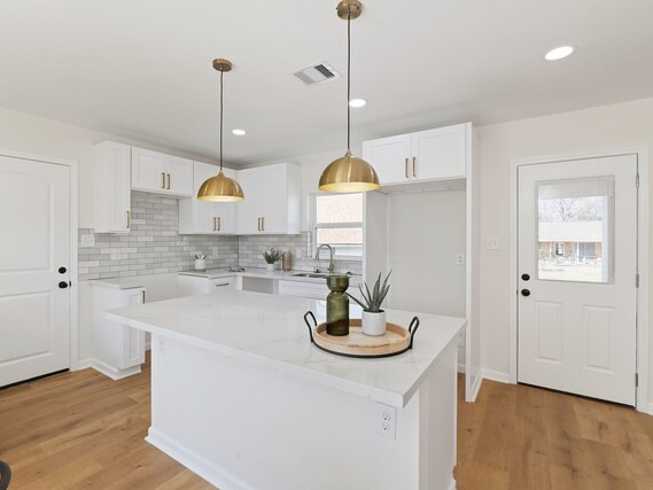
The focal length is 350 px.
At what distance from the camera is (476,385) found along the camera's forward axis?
125 inches

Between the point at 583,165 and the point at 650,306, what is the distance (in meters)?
1.21

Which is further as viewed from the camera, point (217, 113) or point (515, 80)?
point (217, 113)

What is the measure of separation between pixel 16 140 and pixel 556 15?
404cm

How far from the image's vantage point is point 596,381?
9.92ft

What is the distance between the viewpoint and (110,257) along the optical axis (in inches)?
145

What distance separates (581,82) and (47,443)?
171 inches

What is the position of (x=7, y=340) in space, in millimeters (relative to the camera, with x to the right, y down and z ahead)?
(-2806, 838, 2975)

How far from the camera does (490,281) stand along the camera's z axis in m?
3.42

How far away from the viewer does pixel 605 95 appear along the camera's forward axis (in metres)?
2.76

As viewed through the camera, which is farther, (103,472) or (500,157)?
(500,157)

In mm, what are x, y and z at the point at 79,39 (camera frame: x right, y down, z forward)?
(-1378, -1145, 1906)

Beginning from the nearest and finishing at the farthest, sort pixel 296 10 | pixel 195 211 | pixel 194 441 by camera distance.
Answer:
1. pixel 296 10
2. pixel 194 441
3. pixel 195 211

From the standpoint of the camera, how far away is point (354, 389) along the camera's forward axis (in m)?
1.15

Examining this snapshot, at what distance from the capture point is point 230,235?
17.1 feet

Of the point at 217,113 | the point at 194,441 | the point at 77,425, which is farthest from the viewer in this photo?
the point at 217,113

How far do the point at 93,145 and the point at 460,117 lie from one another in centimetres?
357

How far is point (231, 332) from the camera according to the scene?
165cm

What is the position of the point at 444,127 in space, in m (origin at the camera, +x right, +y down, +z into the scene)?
(0.99, -0.99, 3.04)

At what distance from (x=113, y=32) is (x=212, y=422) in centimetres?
221

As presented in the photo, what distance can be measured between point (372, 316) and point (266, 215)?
3261 mm

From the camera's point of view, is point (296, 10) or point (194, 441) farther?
point (194, 441)

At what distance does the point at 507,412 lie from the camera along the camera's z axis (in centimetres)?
280
